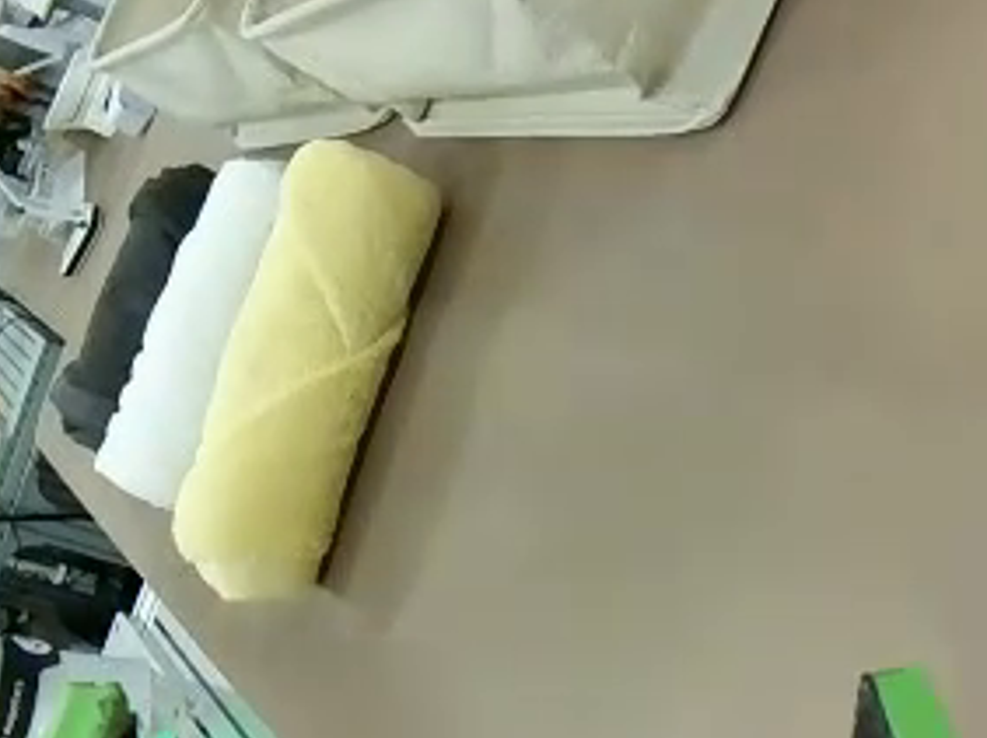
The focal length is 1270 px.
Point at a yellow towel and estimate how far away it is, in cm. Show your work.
Location: (323, 316)
Edge pixels: (227, 598), (377, 154)
Span in the image = √((377 - 227)² + (598 - 154)²) = 469 px
Actual span ≈ 22.3 cm
Distance from the camera = focal length · actual span / span in the image = 1270 · 22.3 / 469 = 60.4 cm
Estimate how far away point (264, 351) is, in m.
0.60
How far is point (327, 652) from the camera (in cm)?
58.5
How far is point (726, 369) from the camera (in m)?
0.43
